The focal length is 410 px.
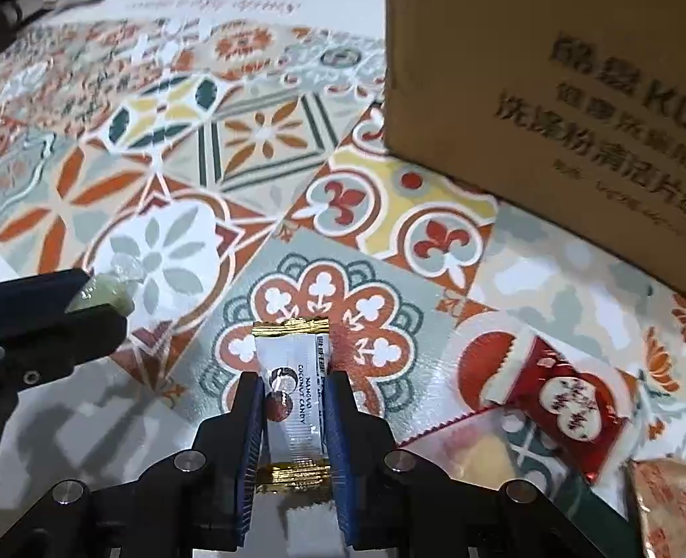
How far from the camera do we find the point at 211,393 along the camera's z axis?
5.91 inches

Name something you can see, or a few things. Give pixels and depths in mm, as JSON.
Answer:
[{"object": "white candy", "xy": [294, 400], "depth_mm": 116}, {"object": "red snack pack", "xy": [564, 400], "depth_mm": 123}]

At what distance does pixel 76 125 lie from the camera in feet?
0.832

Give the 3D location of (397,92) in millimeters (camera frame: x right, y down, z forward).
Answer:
(26, -84, 170)

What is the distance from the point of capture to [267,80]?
0.259 meters

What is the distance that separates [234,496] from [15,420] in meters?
0.155

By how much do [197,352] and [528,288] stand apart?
0.479 ft

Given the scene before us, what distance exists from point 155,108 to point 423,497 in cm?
28.7

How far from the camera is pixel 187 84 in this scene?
0.266m

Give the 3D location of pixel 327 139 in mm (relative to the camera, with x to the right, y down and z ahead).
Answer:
(-7, -79, 222)

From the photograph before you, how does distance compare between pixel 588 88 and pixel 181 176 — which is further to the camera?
pixel 181 176

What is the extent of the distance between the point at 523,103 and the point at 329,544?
180 mm

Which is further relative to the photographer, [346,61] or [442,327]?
[346,61]

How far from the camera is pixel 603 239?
0.171m

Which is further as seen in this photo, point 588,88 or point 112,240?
point 112,240

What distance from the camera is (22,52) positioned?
15.35 inches

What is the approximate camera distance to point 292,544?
0.121m

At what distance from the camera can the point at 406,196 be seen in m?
0.197
